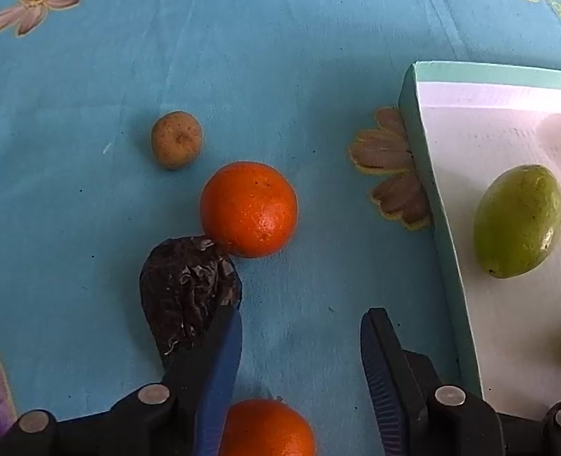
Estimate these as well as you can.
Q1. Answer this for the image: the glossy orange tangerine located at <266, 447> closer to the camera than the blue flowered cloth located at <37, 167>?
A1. Yes.

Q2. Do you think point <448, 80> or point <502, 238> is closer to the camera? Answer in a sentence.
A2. Of point <448, 80> and point <502, 238>, the one in front from the camera's view is point <502, 238>.

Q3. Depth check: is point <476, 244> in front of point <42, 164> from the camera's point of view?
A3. Yes.

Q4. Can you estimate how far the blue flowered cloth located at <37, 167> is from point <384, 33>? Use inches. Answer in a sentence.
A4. The direct distance between point <384, 33> and the blue flowered cloth located at <37, 167> works out to 8.6 in.

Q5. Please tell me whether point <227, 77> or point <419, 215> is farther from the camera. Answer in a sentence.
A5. Given point <227, 77> and point <419, 215>, the farther one from the lens is point <227, 77>.

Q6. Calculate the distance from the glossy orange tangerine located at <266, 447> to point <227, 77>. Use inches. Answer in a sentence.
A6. The glossy orange tangerine located at <266, 447> and point <227, 77> are 7.1 in apart.

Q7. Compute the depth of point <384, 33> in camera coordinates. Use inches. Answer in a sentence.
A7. Seen from the camera, point <384, 33> lies at a depth of 9.1 in.

